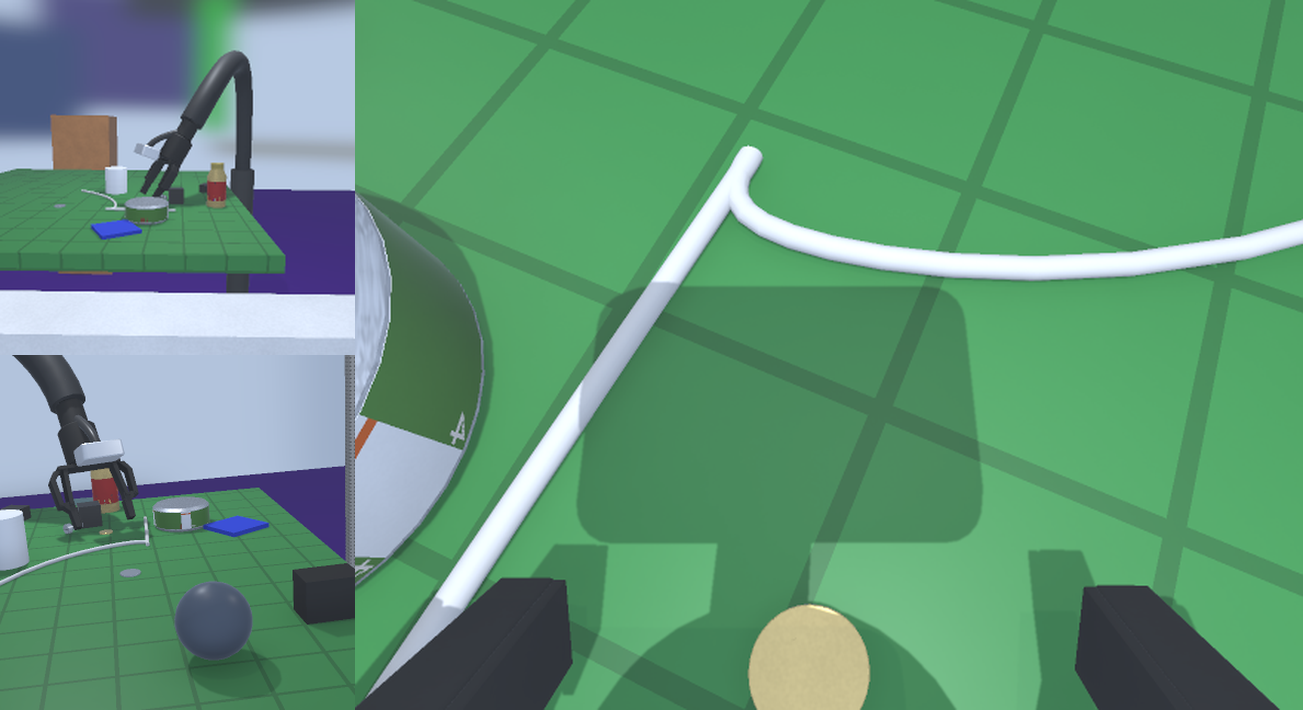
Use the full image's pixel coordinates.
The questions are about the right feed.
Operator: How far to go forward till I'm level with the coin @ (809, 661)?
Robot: ~0.4 in.
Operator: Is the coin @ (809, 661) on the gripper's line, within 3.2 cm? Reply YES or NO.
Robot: YES.
